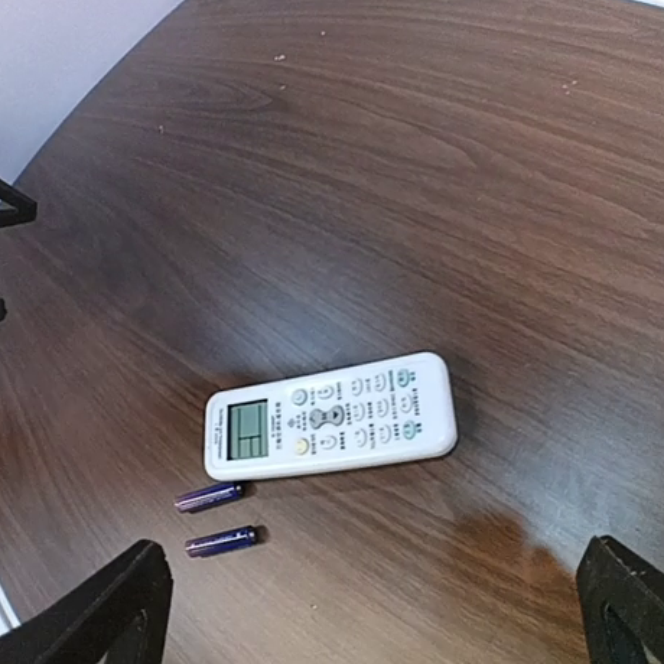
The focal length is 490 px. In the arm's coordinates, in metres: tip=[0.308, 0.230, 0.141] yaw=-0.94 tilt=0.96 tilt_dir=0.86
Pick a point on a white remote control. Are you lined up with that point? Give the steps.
White remote control: pixel (384, 412)
Spot straight below the gripper: (465, 566)
Gap right in the image: about -0.029 m
Gap up in the image: about 0.072 m
Image right, in the arm's axes = (cos(yaw), sin(yaw)) = (cos(-0.94), sin(-0.94)) = (0.590, -0.808)
Image up, in the arm's axes = (-sin(yaw), cos(yaw)) = (0.808, 0.590)
Move = gap right * image right + gap up * image up = -0.029 * (0.590, -0.808) + 0.072 * (0.808, 0.590) = (0.041, 0.066) m
Goal = tip + move = (0.308, 0.230) + (0.041, 0.066) = (0.349, 0.296) m
Distance to move = sqrt(0.041^2 + 0.066^2) = 0.078 m
Lined up (within 0.02 m)? 0.078 >= 0.02, so no
